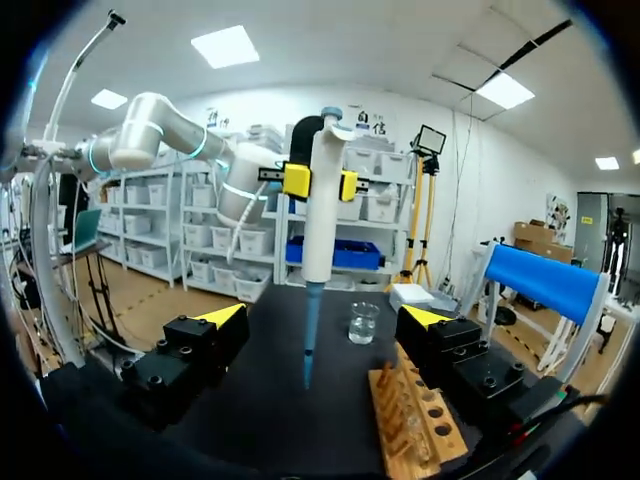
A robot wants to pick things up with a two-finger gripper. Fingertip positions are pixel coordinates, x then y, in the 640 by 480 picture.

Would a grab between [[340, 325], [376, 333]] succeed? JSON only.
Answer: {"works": false, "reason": "slips"}

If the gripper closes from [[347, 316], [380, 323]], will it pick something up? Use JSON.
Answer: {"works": true}

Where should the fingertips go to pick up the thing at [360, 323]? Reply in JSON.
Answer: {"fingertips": [[346, 317], [381, 322]]}

